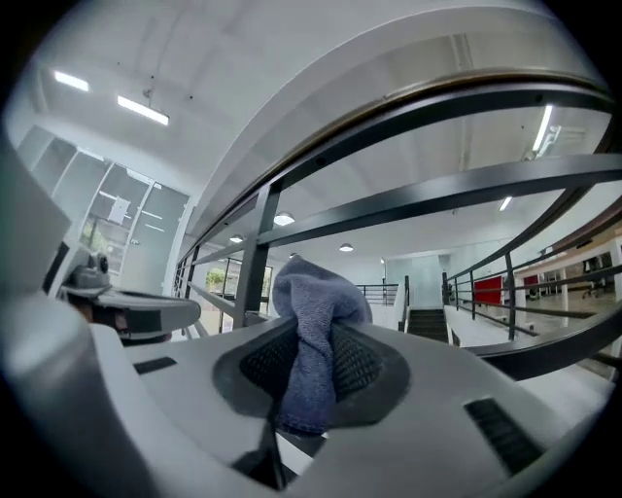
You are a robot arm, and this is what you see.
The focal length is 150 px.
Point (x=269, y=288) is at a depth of 329.8in.
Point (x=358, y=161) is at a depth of 131.7in.
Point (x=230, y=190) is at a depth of 179.8in.
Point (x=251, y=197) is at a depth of 17.6in.
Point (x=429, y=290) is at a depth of 222.5in.
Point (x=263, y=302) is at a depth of 313.5in.
